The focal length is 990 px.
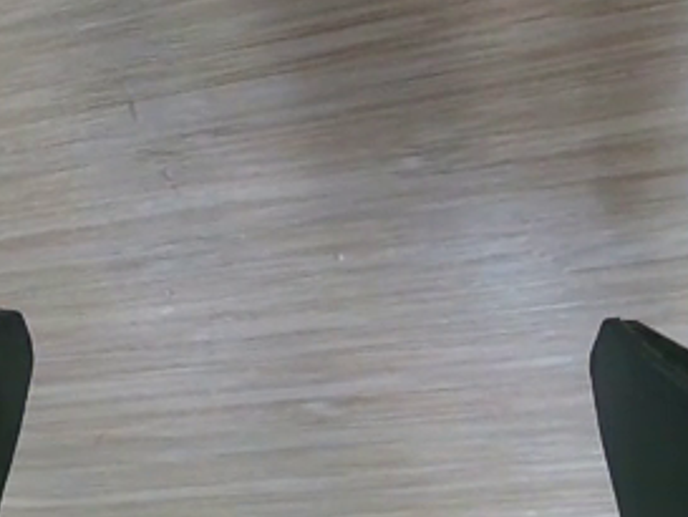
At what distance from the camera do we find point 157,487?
22.2 cm

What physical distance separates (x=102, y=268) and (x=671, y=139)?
0.110 m

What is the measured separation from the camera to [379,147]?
174 millimetres

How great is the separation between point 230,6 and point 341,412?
0.277ft

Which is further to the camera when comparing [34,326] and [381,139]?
[34,326]

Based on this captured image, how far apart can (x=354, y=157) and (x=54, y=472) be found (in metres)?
0.108

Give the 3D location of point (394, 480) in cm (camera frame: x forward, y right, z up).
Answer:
(20.8, 1.0, -4.6)

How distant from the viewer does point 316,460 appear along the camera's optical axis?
209 mm

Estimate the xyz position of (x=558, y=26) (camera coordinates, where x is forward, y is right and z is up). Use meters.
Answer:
(0.158, 0.034, 0.037)

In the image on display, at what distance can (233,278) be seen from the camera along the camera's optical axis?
192 mm

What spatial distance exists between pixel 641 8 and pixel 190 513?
14.3cm

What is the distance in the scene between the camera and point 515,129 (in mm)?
168

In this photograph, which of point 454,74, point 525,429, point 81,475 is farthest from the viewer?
point 81,475

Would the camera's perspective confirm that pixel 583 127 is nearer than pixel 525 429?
Yes

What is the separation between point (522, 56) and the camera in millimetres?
162

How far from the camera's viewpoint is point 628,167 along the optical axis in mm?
167

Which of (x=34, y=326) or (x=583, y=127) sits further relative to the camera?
(x=34, y=326)

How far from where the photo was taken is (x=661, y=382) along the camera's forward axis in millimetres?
122

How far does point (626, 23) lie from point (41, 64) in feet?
0.336

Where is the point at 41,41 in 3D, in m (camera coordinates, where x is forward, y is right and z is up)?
(0.176, -0.055, 0.039)

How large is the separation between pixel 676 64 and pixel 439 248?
52 mm

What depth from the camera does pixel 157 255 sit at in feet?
0.632

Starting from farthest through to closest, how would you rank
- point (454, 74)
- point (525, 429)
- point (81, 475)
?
point (81, 475) > point (525, 429) > point (454, 74)
